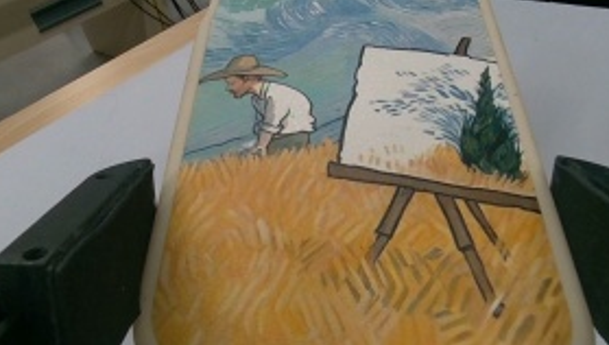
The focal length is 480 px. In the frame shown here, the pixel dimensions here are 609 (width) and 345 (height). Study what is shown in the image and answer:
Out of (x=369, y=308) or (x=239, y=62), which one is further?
(x=239, y=62)

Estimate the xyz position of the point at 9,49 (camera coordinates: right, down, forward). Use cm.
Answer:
(-81.8, -34.2, 128.6)

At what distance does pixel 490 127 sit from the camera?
0.092 m

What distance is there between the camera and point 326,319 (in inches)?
2.99

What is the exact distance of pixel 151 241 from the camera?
84 millimetres

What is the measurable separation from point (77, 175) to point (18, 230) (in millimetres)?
51

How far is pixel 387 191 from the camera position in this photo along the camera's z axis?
8.6cm

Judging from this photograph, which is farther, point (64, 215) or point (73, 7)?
point (73, 7)

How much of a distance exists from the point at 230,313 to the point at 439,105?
0.186 ft

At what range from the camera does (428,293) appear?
0.078 m

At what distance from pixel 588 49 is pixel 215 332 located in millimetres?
364

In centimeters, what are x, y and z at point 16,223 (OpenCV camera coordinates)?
(-18.0, 3.2, 29.4)

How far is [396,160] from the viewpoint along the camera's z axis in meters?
0.089

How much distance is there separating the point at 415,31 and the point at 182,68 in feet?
1.113

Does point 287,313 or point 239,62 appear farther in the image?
point 239,62

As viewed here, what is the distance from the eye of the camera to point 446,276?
0.079 metres

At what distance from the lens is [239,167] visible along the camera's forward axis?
0.090 meters

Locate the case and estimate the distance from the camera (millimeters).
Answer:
(350, 221), 84 millimeters
